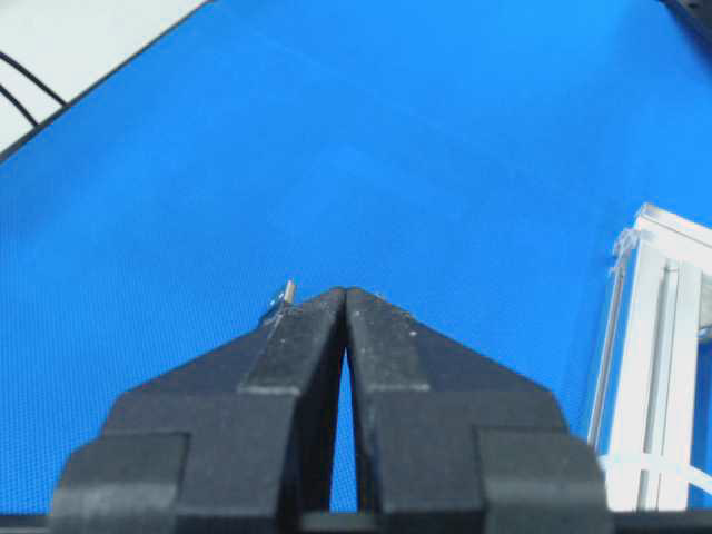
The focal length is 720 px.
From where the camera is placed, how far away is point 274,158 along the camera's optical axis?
1.100 feet

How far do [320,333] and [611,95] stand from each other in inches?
14.81

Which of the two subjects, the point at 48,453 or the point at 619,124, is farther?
the point at 619,124

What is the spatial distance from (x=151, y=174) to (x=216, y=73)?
0.08m

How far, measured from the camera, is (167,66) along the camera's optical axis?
0.36 m

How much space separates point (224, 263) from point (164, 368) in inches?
2.13

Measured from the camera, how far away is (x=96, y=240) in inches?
11.16

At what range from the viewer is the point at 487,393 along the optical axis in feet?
0.30

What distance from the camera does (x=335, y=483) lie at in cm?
24.0

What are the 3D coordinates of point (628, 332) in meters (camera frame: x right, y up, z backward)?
(0.105, -0.021, -0.275)

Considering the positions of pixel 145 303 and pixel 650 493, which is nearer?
pixel 650 493

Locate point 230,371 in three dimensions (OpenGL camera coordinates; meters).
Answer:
(-0.017, -0.013, -0.101)

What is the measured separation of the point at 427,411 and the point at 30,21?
36.0cm

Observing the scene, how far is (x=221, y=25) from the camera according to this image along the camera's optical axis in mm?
396

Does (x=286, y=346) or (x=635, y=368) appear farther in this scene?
(x=635, y=368)

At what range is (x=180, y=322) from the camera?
268mm

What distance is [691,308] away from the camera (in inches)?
11.37

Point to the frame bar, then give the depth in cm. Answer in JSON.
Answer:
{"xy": [656, 334], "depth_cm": 27.9}
